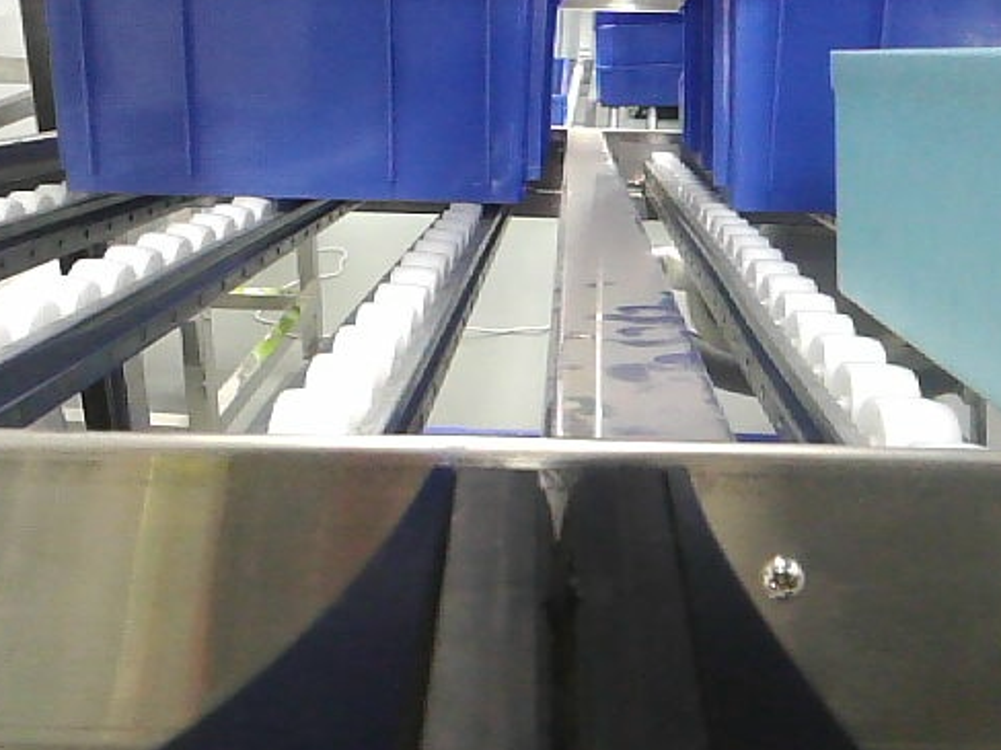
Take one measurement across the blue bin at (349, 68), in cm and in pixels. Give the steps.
True span ≈ 33.0 cm
Edges: (55, 60), (548, 74)
Span in pixels = sqrt((548 - 55)^2 + (74 - 60)^2) = 493 px
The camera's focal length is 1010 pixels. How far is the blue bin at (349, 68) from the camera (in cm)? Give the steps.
Depth = focal length * true span / span in pixels = 1010 * 33.0 / 493 = 67.6 cm
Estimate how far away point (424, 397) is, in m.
0.379
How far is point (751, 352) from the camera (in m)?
0.461
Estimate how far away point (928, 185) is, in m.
0.374
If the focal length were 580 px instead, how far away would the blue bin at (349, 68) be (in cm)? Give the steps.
Depth = focal length * true span / span in pixels = 580 * 33.0 / 493 = 38.8 cm
